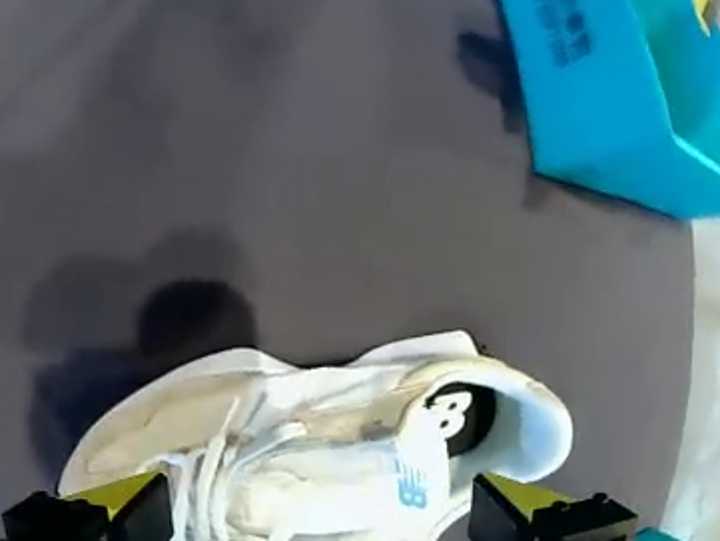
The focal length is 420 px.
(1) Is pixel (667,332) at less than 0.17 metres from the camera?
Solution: no
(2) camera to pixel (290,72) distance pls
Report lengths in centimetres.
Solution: approx. 26.7 centimetres
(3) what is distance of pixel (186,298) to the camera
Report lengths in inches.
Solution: approx. 9.3 inches
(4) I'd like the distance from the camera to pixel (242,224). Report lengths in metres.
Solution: approx. 0.250 metres
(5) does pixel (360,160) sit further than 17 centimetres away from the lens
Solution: yes
